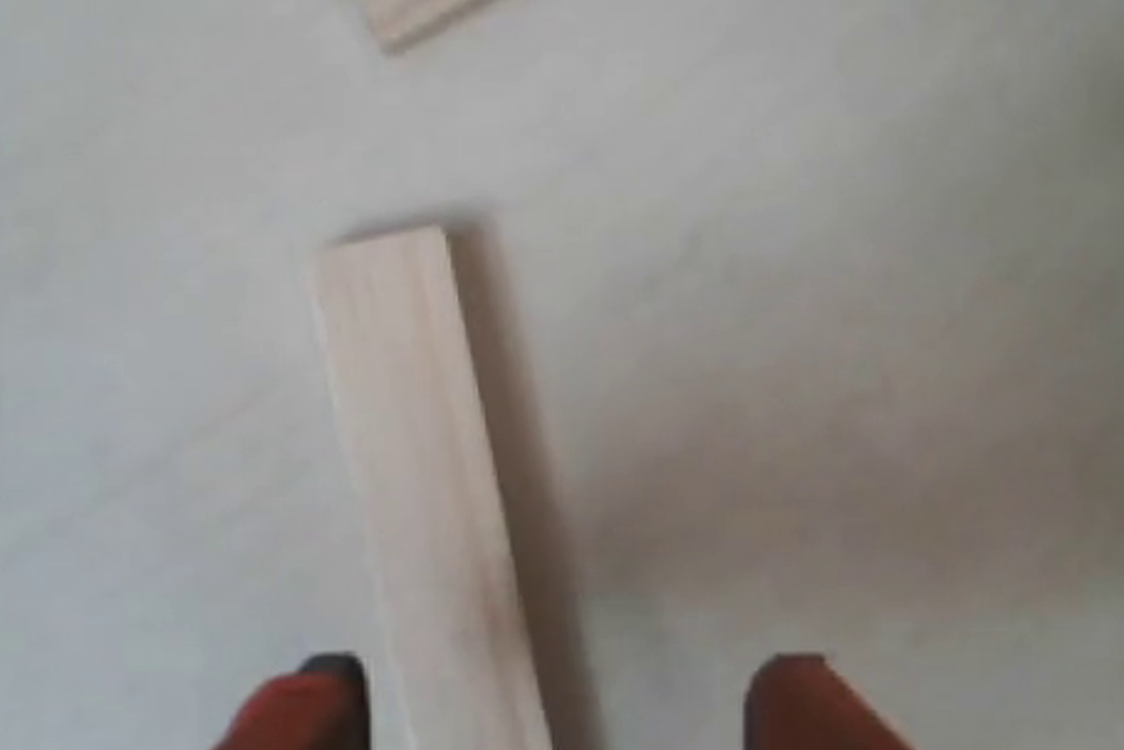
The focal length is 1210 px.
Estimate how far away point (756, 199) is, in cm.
15.4
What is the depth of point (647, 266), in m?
0.154
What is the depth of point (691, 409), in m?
0.155
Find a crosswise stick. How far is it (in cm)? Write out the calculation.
Pixel: (402, 375)
Opposite edges: (398, 673), (529, 645)
Apparent size = sqrt((529 - 398)^2 + (673 - 645)^2) = 134 px
Real size: about 1.7 cm
Distance = focal length * real size / apparent size = 1210 * 1.7 / 134 = 15.4 cm
